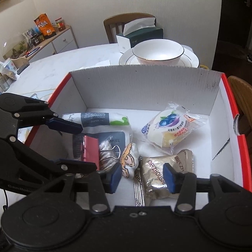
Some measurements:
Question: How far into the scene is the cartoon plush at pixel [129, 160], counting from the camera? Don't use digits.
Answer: nineteen centimetres

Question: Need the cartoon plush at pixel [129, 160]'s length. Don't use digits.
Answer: five centimetres

